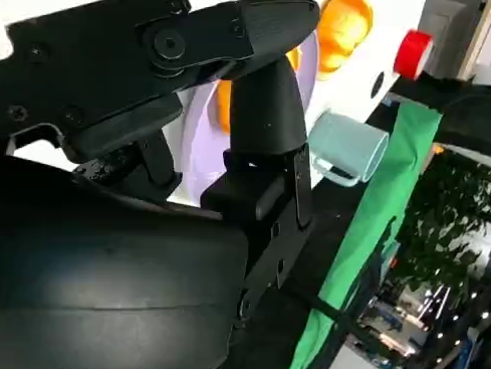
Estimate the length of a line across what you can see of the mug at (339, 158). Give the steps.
Real size ~ 9.4 cm
Endpoints: (331, 180), (356, 120)
Size in the image = sqrt((356 - 331)**2 + (180 - 120)**2) = 65 px
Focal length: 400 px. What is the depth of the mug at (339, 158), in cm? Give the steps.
Distance from the camera = focal length * real size / size in the image = 400 * 9.4 / 65 = 57.8 cm
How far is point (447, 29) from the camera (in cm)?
208.6
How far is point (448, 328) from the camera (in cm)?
464.6
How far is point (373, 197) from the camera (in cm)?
103.4
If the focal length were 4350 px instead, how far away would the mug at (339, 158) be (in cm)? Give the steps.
Distance from the camera = focal length * real size / size in the image = 4350 * 9.4 / 65 = 629.1 cm
